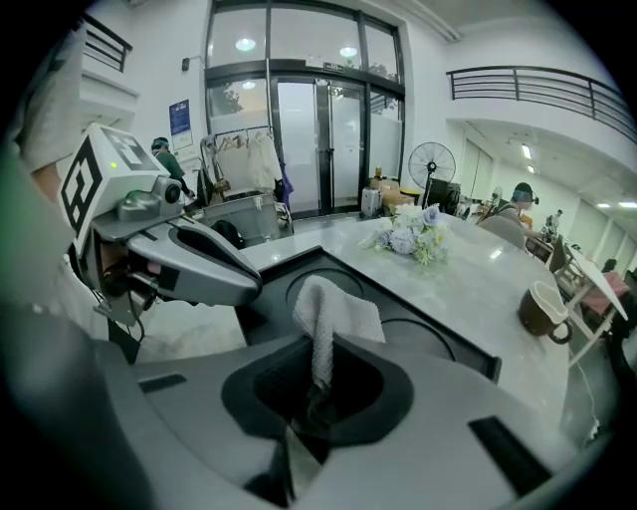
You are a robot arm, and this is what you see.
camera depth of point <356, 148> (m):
2.27
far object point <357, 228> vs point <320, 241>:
point <357, 228>
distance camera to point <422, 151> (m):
1.81
